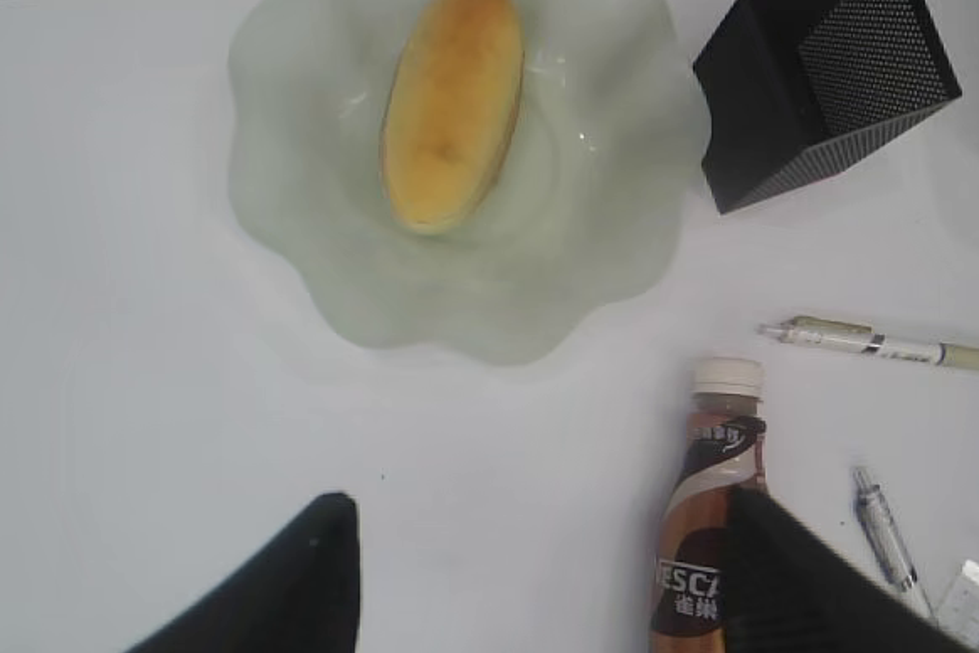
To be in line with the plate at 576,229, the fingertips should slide 2.2 centimeters right.
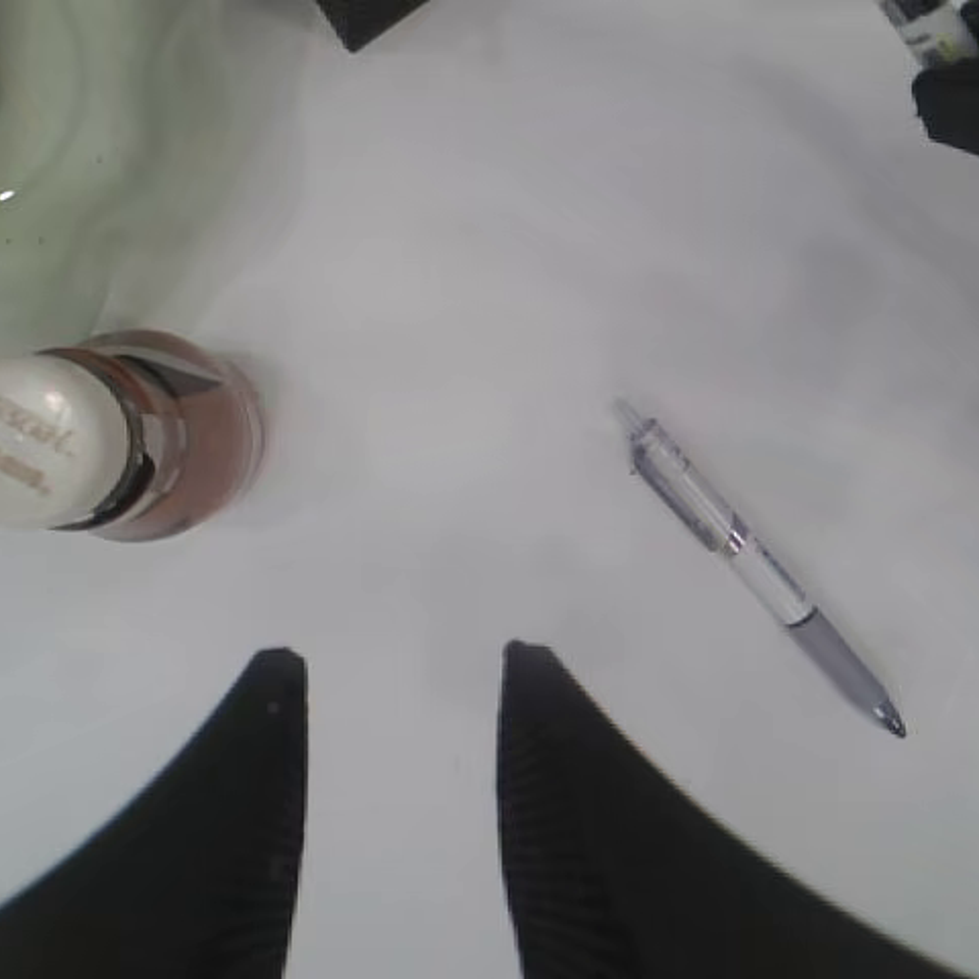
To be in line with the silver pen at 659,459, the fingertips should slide 9.0 centimeters right.
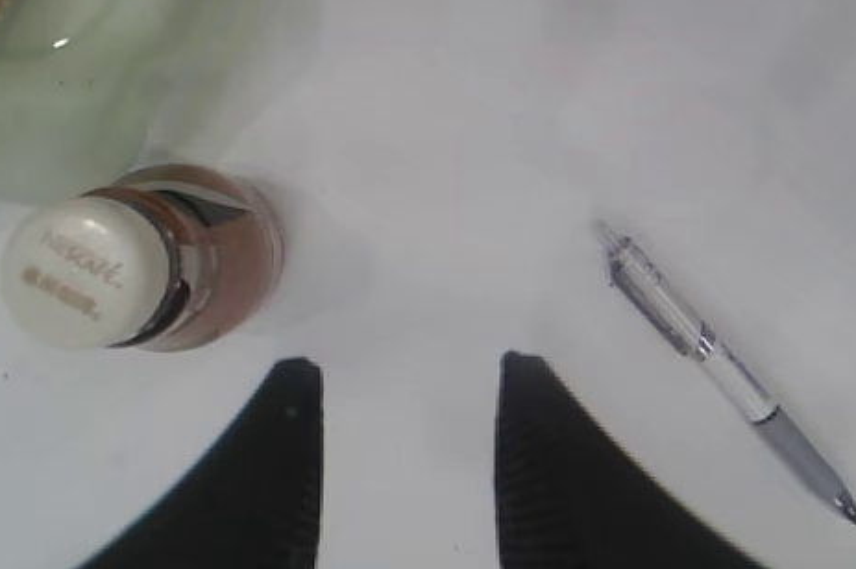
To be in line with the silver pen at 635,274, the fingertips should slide 8.9 centimeters right.
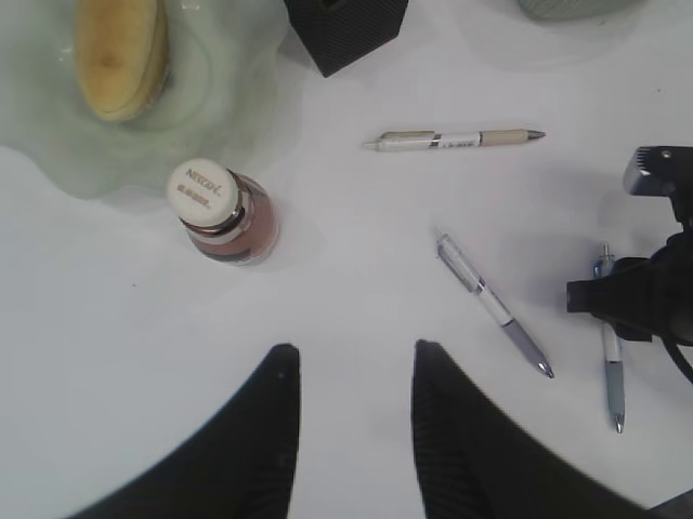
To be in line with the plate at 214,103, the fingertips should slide 10.8 centimeters left.
